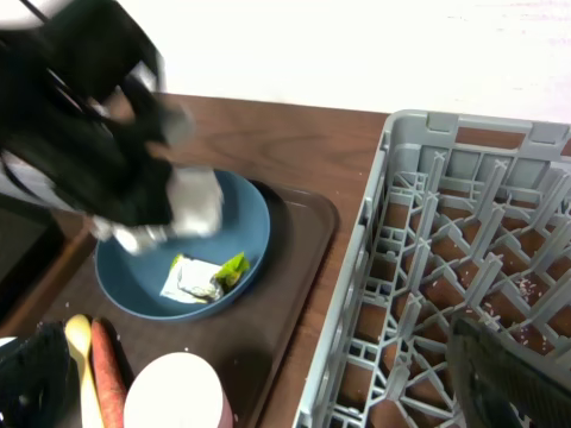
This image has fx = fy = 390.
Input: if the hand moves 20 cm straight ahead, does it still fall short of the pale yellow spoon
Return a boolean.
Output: True
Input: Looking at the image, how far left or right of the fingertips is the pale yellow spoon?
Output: 19.4 cm left.
